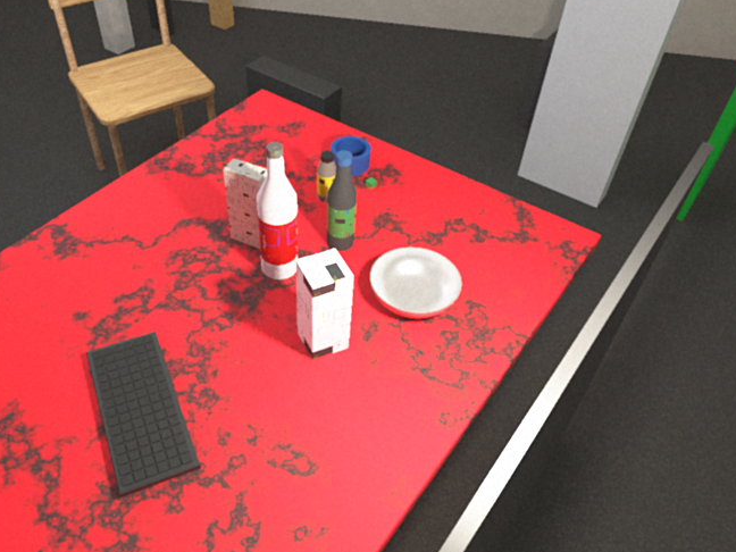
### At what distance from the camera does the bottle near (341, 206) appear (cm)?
134

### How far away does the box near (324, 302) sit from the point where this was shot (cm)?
113

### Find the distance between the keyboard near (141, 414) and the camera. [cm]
111

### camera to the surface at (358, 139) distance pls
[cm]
165

